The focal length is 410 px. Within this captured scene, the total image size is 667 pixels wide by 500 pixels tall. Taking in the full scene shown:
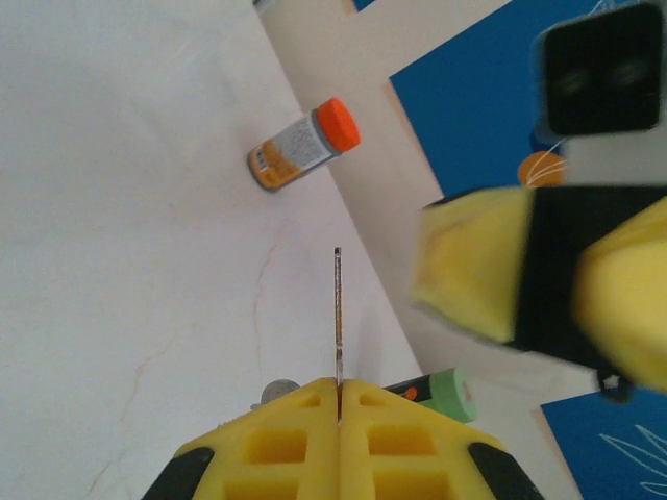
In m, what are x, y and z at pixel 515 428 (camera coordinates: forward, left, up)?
(0.629, -0.280, -0.280)

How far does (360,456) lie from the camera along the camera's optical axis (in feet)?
0.200

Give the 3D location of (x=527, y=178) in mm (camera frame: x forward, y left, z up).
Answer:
(568, -269, 96)

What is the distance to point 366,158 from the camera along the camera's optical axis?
64.9cm

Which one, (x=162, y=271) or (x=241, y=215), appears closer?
(x=162, y=271)

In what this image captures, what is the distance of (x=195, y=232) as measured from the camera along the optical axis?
0.319m

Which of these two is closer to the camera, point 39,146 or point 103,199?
point 39,146

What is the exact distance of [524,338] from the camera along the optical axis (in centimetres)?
15.7

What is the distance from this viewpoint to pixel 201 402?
0.262 m

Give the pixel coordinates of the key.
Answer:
[338, 313]

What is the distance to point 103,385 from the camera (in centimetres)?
21.5

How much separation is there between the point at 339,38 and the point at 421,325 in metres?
0.473

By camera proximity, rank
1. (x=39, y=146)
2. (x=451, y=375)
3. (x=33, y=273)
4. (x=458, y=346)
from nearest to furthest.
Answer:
1. (x=33, y=273)
2. (x=39, y=146)
3. (x=451, y=375)
4. (x=458, y=346)

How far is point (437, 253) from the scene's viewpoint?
0.370 ft

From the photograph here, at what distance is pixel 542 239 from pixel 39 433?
23.2cm

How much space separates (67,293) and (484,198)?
0.213 meters

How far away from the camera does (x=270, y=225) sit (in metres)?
0.415

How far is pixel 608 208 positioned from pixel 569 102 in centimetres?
4.2
